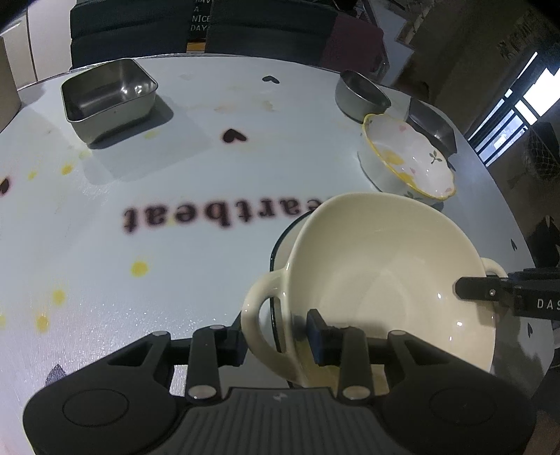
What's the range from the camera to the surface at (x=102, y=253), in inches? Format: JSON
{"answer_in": 7}

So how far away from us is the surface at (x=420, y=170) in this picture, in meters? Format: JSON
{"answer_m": 0.33}

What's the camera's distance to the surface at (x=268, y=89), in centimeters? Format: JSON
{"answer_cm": 34}

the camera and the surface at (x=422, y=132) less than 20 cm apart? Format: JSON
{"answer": false}

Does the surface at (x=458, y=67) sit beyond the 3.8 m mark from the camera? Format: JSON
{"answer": false}

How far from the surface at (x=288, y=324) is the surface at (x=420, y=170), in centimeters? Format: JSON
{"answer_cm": 33}

